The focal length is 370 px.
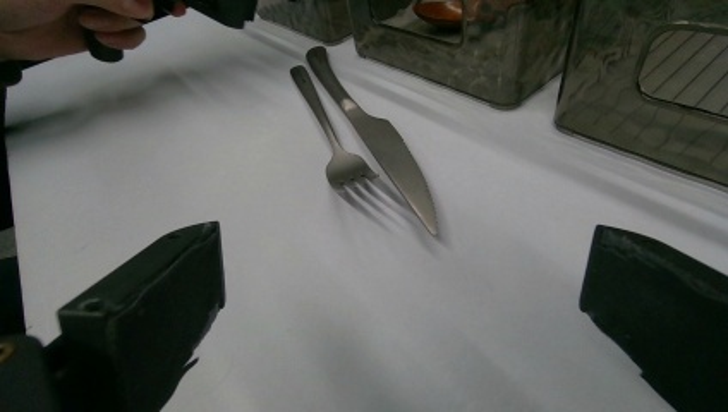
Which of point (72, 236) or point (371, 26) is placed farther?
point (371, 26)

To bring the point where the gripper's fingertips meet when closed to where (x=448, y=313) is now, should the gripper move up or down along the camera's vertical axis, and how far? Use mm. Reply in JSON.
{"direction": "down", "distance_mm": 34}

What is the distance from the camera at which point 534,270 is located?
144mm

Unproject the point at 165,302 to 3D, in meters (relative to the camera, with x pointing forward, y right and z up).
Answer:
(0.065, -0.034, -0.017)

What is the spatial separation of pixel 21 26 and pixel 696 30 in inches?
14.77

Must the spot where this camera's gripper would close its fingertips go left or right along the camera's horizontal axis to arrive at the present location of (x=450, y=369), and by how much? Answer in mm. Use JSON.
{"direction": "right", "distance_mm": 21}

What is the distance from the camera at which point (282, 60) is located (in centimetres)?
32.7

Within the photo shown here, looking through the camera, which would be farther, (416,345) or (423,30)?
(423,30)

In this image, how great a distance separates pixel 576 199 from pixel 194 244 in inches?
6.11

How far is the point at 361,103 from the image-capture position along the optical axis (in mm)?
253

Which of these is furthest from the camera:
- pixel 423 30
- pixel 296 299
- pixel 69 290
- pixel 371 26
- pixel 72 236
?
pixel 423 30

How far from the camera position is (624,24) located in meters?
0.150

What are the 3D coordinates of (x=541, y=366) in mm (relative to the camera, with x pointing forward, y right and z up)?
(121, 58, -52)

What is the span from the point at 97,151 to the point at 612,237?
0.328 m

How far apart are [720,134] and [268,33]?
14.31 inches

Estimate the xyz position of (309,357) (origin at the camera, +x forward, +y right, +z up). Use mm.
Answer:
(139, -20, -57)

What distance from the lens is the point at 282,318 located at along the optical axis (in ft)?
0.499

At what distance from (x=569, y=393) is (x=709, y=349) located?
6.3cm

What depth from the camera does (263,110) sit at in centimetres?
27.2

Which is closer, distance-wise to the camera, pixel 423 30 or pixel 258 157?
pixel 258 157

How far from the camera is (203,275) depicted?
0.252ft

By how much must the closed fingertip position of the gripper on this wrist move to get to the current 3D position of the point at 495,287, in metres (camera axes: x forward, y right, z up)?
(0.031, 0.042, -0.025)

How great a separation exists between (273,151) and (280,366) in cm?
13.6

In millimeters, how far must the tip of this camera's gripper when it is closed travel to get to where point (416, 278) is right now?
48

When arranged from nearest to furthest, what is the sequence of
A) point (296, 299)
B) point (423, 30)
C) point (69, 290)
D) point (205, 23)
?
1. point (296, 299)
2. point (69, 290)
3. point (423, 30)
4. point (205, 23)

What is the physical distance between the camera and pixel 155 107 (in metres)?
0.312

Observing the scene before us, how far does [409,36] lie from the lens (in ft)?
0.799
